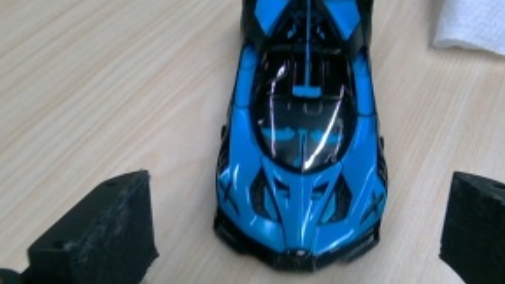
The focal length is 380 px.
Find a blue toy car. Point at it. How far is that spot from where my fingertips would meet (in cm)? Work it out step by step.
Where the fingertips would meet: at (297, 191), depth ≈ 11.4 cm
Blue toy car: at (302, 181), depth ≈ 14.8 cm
Forward = object depth - fingertip depth = 14.8 - 11.4 = 3.4 cm
Right of the fingertips ≈ 0.5 cm
Down from the fingertips ≈ -0.2 cm
Straight-line distance = sqrt(forward^2 + right^2 + down^2) = sqrt(3.4^2 + 0.5^2 + (-0.2)^2) = 3.4 cm
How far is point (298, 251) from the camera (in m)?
0.141
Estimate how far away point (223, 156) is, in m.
0.155
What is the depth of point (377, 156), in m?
0.154
